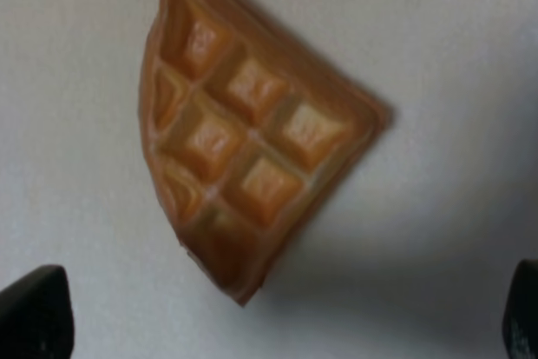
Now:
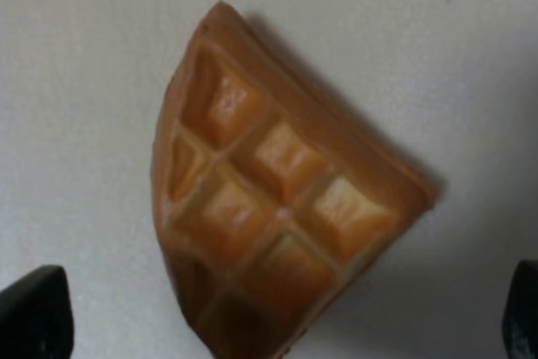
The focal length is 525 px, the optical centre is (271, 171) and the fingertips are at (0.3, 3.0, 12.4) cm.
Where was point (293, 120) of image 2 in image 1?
[256, 50]
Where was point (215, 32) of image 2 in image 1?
out of view
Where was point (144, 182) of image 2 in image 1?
[134, 121]
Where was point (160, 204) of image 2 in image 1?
[148, 131]
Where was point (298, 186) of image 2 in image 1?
[266, 110]
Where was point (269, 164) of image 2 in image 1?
[241, 98]
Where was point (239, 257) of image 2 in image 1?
[219, 175]
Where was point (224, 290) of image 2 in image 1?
[207, 201]
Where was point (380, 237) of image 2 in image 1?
[339, 148]
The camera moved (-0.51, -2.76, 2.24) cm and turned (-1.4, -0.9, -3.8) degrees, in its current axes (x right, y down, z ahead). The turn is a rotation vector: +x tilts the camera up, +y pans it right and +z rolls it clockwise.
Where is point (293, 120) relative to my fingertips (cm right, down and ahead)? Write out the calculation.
Same point in image 1: (256, 50)
Lens distortion: small
With the camera's turn undone = (256, 50) rotated by (1.4, 0.9, 3.8) degrees = (273, 36)
Shift in y = 36 - 120 = -84 px
Pixels from centre = 36 - 171 = -135 px
Depth = (focal length · move down - pixels from centre · move ahead) / shift = (525 · (-2.76) - (-135) · 2.24) / (-84) = (-1449 - (-302.4)) / (-84) = -1146.6 / (-84) = 13.6 cm
Right of the camera = (x - centre x) · depth / focal length = (293 - 271) · 13.6 / 525 = 0.6 cm
Down from the camera = (y - centre y) · depth / focal length = (120 - 171) · 13.6 / 525 = -1.3 cm
From the fingertips = (right, down, depth) - fingertips = (0.6, -1.3, 13.6) - (0.3, 3.0, 12.4) = (0.3, -4.3, 1.2) cm
Would the fingertips close on that exact spot? no
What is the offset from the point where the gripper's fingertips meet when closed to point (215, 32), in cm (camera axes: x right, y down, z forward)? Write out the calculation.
Same point in image 1: out of view, so can't triangulate
Depth by eye ≈ 13.6 cm
Right of the camera = (x - centre x) · depth / focal length = (215 - 271) · 13.6 / 525 = -1.5 cm
Down from the camera = (y - centre y) · depth / focal length = (32 - 171) · 13.6 / 525 = -3.6 cm
From the fingertips = (right, down, depth) - fingertips = (-1.5, -3.6, 13.6) - (0.3, 3.0, 12.4) = (-1.8, -6.6, 1.2) cm
Would the fingertips close on that exact spot? no
